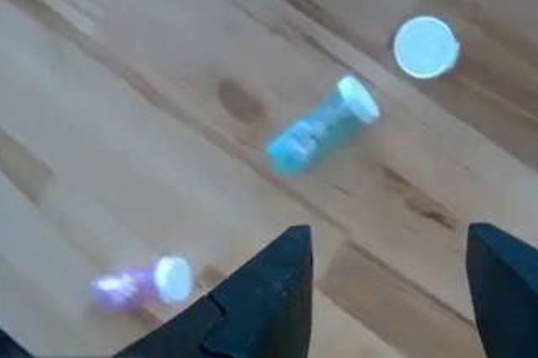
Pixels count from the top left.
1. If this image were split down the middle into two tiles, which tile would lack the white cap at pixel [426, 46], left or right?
left
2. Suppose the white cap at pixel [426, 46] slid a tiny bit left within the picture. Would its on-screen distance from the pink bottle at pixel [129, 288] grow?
no
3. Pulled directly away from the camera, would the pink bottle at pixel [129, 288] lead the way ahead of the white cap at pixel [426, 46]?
yes
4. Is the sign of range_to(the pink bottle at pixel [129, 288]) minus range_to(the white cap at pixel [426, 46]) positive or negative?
positive
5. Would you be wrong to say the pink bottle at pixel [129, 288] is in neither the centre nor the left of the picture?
yes
